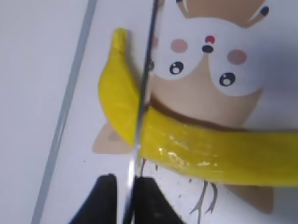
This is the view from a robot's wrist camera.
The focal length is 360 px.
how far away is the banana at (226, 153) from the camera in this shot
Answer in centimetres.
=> 23.3
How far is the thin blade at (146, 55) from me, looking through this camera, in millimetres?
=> 290
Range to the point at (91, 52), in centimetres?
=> 31.0
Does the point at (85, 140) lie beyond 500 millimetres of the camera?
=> Nope
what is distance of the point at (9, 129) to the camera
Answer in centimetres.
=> 33.6
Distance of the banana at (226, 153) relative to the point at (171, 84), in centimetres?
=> 7.5
